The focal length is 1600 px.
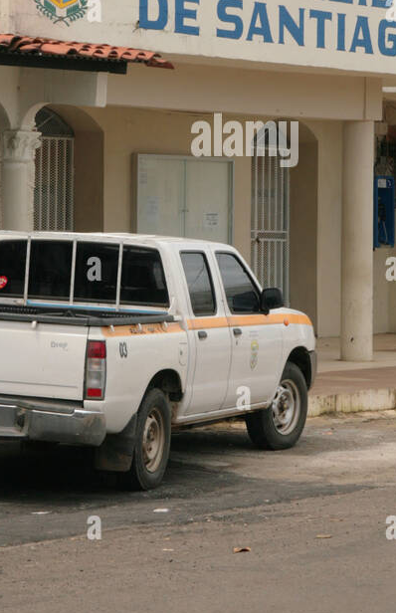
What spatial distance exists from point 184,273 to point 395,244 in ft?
41.9

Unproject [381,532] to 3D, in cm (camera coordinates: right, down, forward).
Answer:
(112, 138, 988)

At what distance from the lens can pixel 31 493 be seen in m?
11.5

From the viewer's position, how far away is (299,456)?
13.6 m

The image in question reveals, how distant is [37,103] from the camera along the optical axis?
1515 cm

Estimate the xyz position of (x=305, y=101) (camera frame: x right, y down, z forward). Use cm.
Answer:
(129, -246, 1903)

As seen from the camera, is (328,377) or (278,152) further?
(278,152)

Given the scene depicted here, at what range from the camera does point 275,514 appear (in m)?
10.7

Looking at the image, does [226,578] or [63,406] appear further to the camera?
[63,406]

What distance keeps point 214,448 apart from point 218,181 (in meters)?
7.81

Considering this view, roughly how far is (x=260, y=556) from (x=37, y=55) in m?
5.93

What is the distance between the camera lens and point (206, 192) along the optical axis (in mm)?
21062

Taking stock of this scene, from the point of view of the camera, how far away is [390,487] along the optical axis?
1185 centimetres

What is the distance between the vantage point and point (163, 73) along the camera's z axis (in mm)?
17175

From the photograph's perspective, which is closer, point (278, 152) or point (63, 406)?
point (63, 406)

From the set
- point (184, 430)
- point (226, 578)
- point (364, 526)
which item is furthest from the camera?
point (184, 430)

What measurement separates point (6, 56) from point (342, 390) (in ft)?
17.9

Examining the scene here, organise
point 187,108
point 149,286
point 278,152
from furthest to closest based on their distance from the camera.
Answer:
1. point 278,152
2. point 187,108
3. point 149,286

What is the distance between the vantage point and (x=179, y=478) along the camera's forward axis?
12296 millimetres

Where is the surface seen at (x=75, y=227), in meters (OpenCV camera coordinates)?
(-1.52, -0.98, 19.82)

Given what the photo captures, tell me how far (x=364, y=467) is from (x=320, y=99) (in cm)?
734

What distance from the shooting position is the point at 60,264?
40.7 feet

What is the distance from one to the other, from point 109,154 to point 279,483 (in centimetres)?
832
